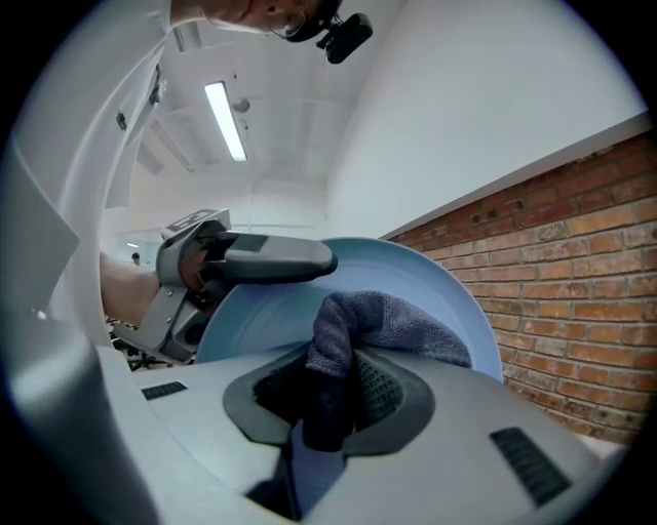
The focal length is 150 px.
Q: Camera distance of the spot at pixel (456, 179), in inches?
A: Roughly 18.5 in
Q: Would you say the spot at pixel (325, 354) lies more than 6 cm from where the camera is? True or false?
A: True
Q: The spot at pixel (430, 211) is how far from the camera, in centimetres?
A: Roughly 63.4 cm
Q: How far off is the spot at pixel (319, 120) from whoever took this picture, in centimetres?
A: Roughly 169.4 cm
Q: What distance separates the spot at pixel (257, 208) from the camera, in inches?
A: Roughly 109.3 in
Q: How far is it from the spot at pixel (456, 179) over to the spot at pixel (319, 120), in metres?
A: Roughly 2.140 m
